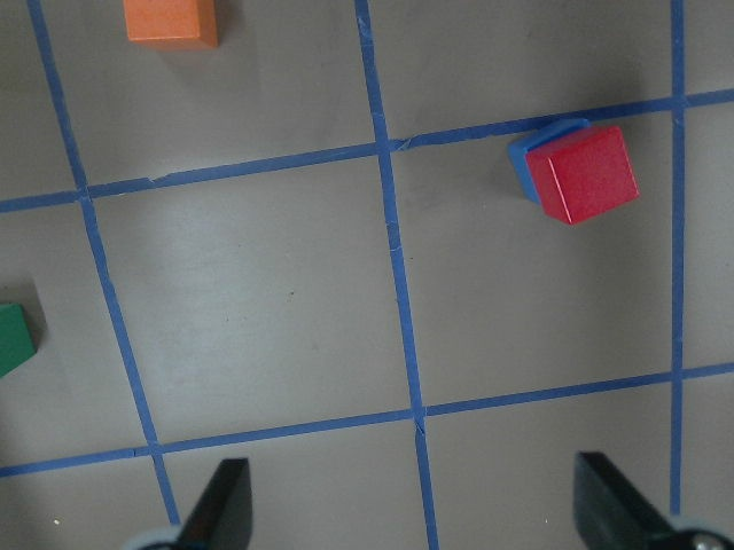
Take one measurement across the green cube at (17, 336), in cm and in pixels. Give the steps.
Physical size ~ 5.2 cm
Edge pixels: (17, 304), (17, 366)
Apparent size = 366 - 304 = 62 px
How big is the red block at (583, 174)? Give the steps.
Physical size ~ 6.2 cm
Edge pixels: (537, 191), (628, 159)
Apparent size = sqrt((628 - 537)**2 + (191 - 159)**2) = 96 px
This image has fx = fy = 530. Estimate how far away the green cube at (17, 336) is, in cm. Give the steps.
Distance = focal length * physical size / apparent size = 530 * 5.2 / 62 = 44.5 cm
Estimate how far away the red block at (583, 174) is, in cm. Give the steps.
Distance = focal length * physical size / apparent size = 530 * 6.2 / 96 = 34.2 cm
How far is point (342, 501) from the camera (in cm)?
51.5
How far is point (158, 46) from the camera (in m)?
0.385
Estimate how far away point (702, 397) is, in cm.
49.3
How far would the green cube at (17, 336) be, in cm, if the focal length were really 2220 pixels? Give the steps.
Distance = focal length * physical size / apparent size = 2220 * 5.2 / 62 = 186.2 cm
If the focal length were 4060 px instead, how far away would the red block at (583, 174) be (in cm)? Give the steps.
Distance = focal length * physical size / apparent size = 4060 * 6.2 / 96 = 262.2 cm
